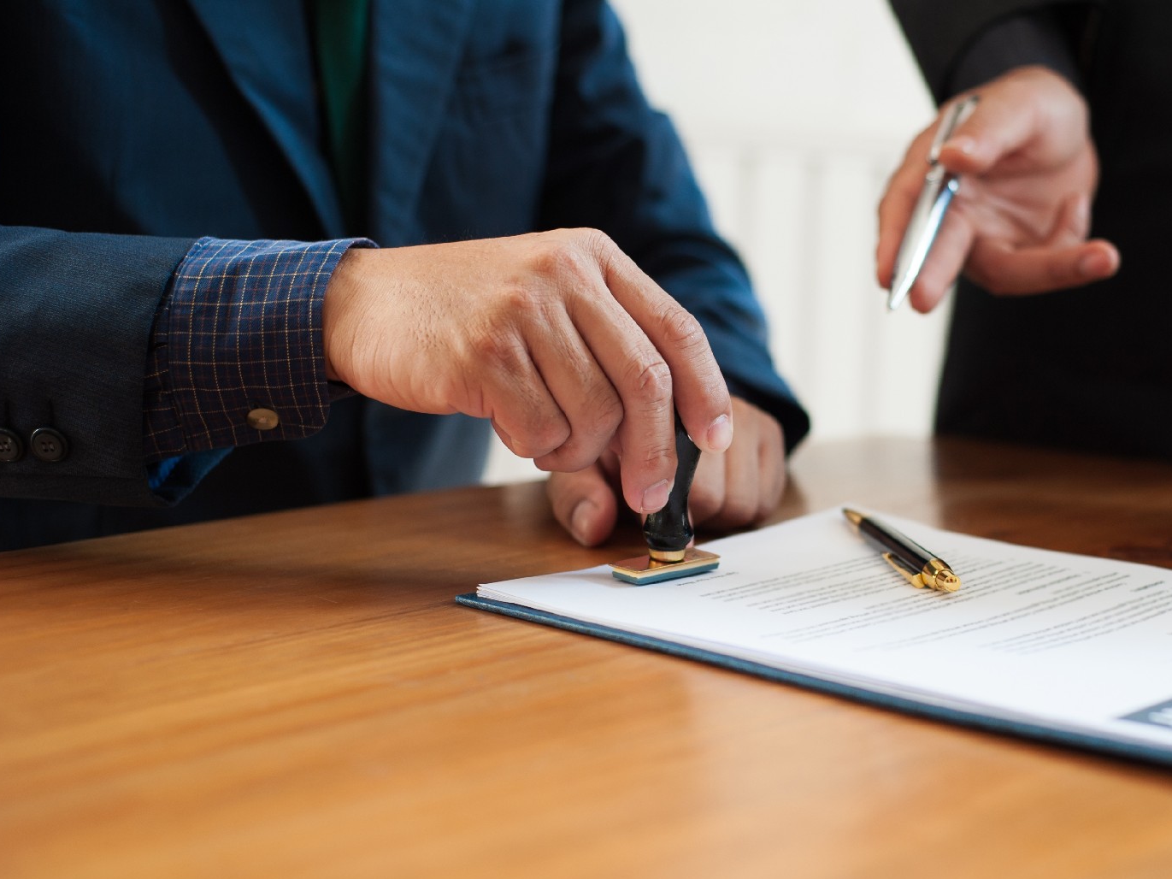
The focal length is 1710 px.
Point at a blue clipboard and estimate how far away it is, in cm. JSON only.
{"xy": [1037, 734], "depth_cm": 53.3}
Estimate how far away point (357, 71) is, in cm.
101.5
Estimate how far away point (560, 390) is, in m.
0.678
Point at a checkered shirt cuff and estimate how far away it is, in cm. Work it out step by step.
Pixel: (241, 345)
Opposite edges: (157, 461), (300, 242)
Size in pixels = sqrt((300 - 157)**2 + (461 - 242)**2) = 262 px
Real size ~ 10.8 cm
Depth = focal length * real size / size in pixels = 1710 * 10.8 / 262 = 70.5 cm
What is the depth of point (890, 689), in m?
0.568
